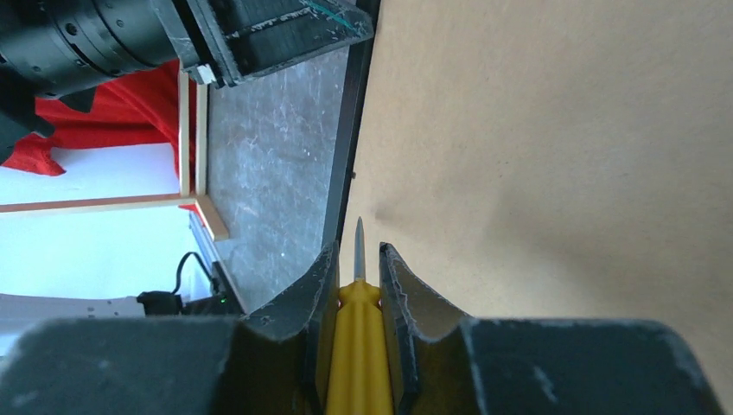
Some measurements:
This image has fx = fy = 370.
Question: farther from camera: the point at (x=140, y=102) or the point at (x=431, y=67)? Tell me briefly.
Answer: The point at (x=140, y=102) is further away.

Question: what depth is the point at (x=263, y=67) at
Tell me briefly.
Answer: About 20.9 cm.

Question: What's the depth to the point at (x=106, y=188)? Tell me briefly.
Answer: The point at (x=106, y=188) sits about 70.6 cm away.

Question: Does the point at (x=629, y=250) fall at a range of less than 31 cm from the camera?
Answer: yep

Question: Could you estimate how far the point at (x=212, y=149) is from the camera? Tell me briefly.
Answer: That's 61.4 cm.

